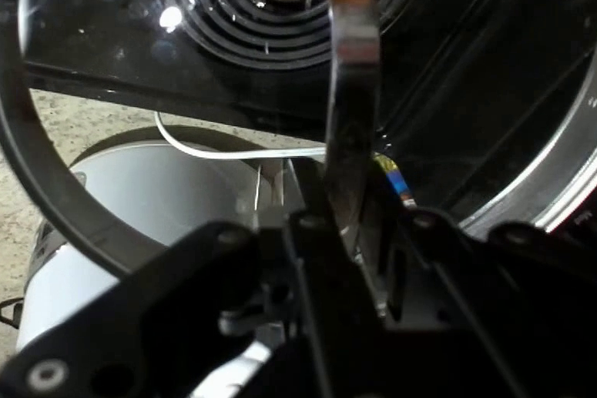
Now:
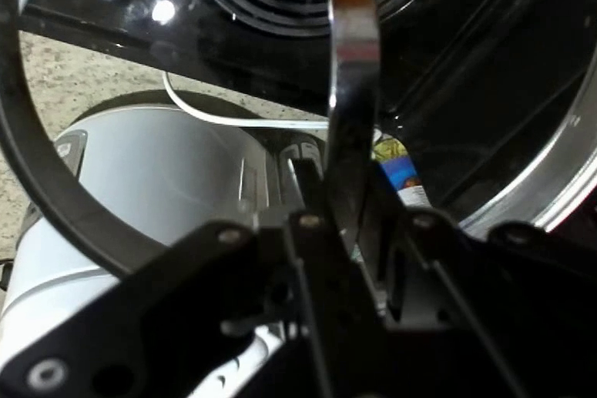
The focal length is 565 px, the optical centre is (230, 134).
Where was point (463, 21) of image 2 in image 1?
[439, 42]
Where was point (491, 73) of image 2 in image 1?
[471, 90]
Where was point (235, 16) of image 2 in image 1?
[219, 55]
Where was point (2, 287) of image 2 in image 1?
[14, 325]
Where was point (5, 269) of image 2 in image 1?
[16, 308]
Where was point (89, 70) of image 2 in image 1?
[84, 113]
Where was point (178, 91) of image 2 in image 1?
[171, 128]
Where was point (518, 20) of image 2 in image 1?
[492, 38]
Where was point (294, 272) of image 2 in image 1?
on the gripper
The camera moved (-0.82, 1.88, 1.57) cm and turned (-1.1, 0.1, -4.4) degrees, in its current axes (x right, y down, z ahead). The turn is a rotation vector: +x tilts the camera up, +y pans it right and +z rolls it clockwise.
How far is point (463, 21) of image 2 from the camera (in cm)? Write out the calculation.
Same point in image 1: (439, 42)
Lens distortion: small
Corrected for the turn = (439, 42) rotated by (1.1, -0.1, 4.4) degrees = (445, 47)
Parallax in y = 47 - 21 = 26 px
Pixels from centre = 47 - 134 = -87 px
Depth = (focal length * move down - pixels from centre * move ahead) / parallax = (565 * 1.88 - (-87) * 1.57) / 26 = (1062.2 - (-136.59)) / 26 = 1198.79 / 26 = 46.1 cm
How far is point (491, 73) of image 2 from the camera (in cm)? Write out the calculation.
Same point in image 1: (471, 90)
Lens distortion: small
Corrected for the turn = (471, 90) rotated by (1.1, -0.1, 4.4) degrees = (473, 98)
Parallax in y = 98 - 73 = 25 px
Pixels from centre = 98 - 134 = -36 px
Depth = (focal length * move down - pixels from centre * move ahead) / parallax = (565 * 1.88 - (-36) * 1.57) / 25 = (1062.2 - (-56.52)) / 25 = 1118.72 / 25 = 44.7 cm
